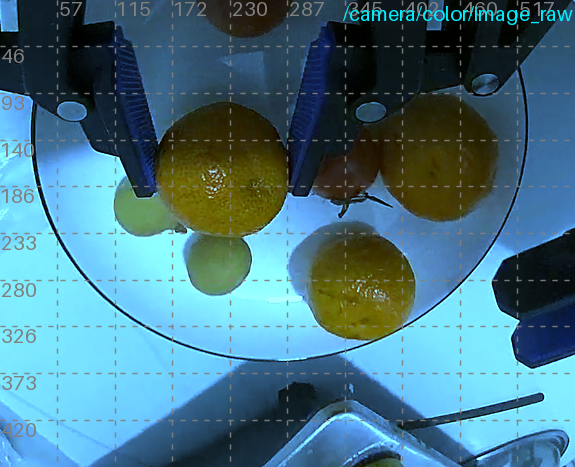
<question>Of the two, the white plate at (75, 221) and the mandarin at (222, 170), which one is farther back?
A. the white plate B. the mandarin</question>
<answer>A</answer>
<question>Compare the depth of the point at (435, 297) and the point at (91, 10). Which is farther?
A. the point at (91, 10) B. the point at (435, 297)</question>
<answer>B</answer>
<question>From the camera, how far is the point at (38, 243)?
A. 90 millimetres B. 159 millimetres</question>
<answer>B</answer>
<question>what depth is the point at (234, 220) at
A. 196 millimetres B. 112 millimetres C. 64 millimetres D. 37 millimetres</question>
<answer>B</answer>
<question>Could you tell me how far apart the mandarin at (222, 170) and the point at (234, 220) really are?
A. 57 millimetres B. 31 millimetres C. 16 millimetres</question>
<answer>C</answer>
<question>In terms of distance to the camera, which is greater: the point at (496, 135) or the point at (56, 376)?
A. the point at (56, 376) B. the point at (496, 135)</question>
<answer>A</answer>
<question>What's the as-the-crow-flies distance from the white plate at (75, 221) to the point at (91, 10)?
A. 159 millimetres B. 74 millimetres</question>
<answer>B</answer>
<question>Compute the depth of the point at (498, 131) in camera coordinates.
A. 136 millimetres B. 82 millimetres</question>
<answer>A</answer>
